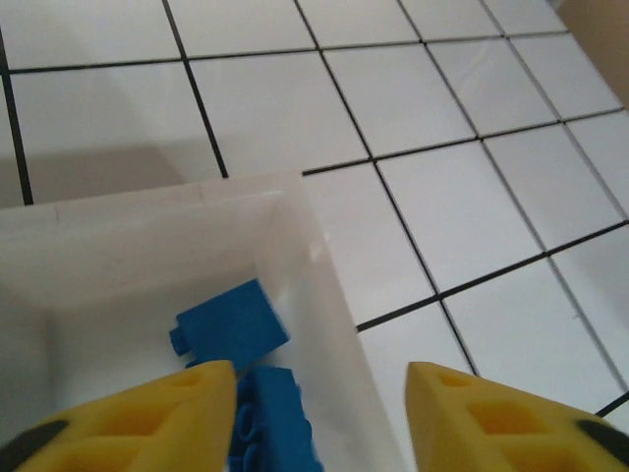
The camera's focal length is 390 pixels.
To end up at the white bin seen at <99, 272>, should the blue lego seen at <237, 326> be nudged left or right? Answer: Left
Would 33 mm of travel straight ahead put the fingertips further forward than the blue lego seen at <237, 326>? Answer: No
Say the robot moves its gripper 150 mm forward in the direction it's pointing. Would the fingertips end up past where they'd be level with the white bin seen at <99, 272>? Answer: Yes
